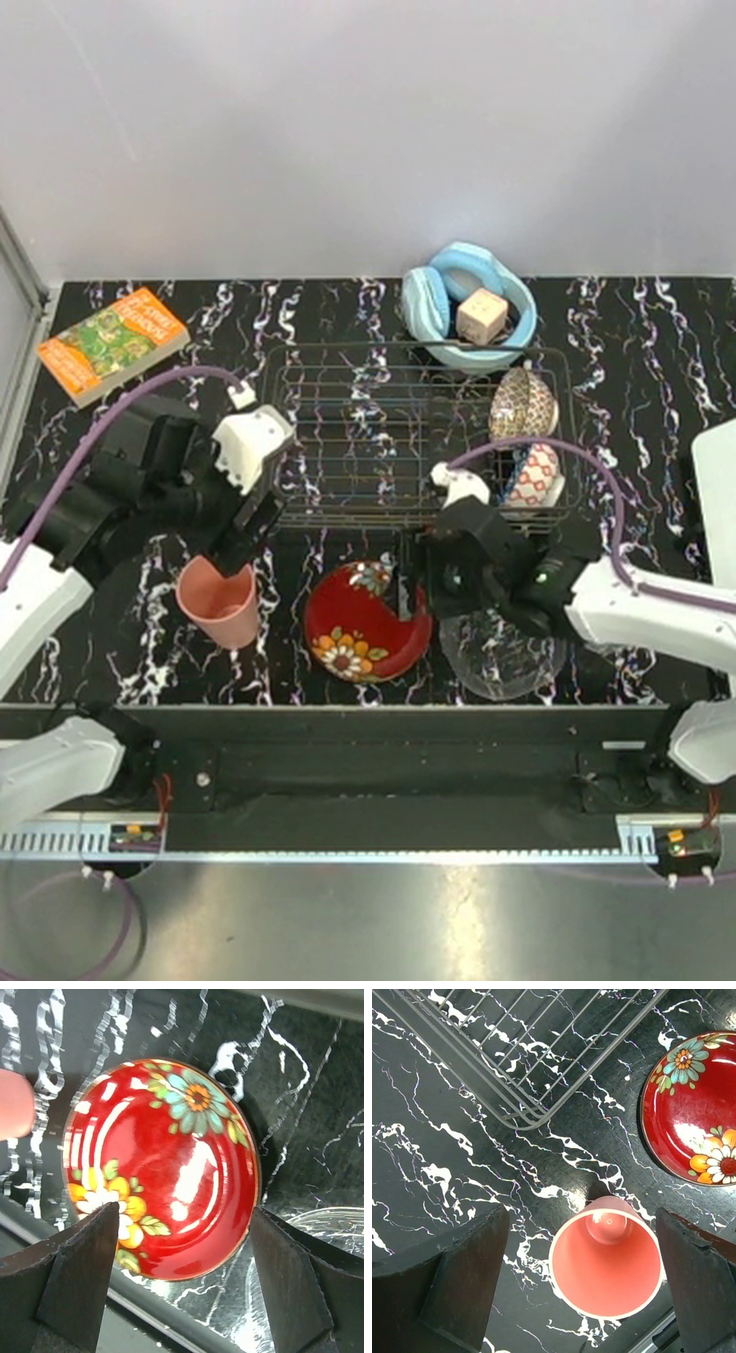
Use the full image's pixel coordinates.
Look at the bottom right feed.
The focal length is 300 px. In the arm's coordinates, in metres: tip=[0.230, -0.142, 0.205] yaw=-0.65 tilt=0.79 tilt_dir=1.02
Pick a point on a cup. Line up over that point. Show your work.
Cup: at (605, 1266)
Going straight down, the gripper lands at: (602, 1176)
Gap right in the picture ≈ 0.007 m
Gap up in the picture ≈ -0.085 m
Picture right, in the arm's axes = (cos(yaw), sin(yaw)) = (cos(-0.65), sin(-0.65)) = (0.796, -0.605)
Picture up, in the arm's axes = (-sin(yaw), cos(yaw)) = (0.605, 0.796)
Move = gap right * picture right + gap up * picture up = 0.007 * (0.796, -0.605) + (-0.085) * (0.605, 0.796) = (-0.046, -0.072) m
Goal = tip + move = (0.230, -0.142) + (-0.046, -0.072) = (0.184, -0.214) m
Length of the move = sqrt((-0.046)^2 + (-0.072)^2) = 0.085 m
Lined up before the move (within 0.02 m)? 0.085 >= 0.02, so no
